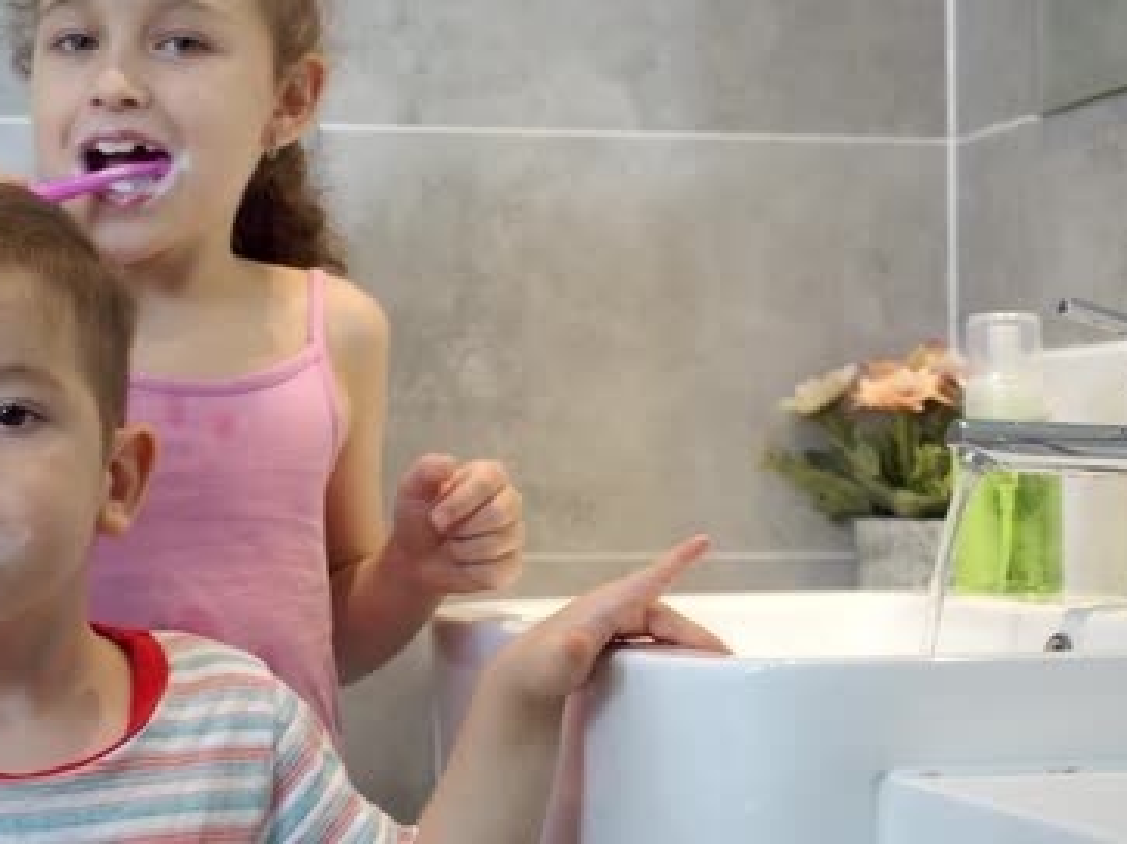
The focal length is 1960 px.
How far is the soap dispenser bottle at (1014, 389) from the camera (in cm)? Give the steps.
Edge pixels: (1008, 311), (1008, 595)
Real size ≈ 18.9 cm
Size in pixels = 595 - 311 = 284 px
Depth = focal length * real size / size in pixels = 1960 * 18.9 / 284 = 130.4 cm
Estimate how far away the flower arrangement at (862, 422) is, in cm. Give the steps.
Edge pixels: (762, 457), (952, 457)
Real size ≈ 14.7 cm
Size in pixels = 952 - 762 = 190 px
Depth = focal length * real size / size in pixels = 1960 * 14.7 / 190 = 151.6 cm
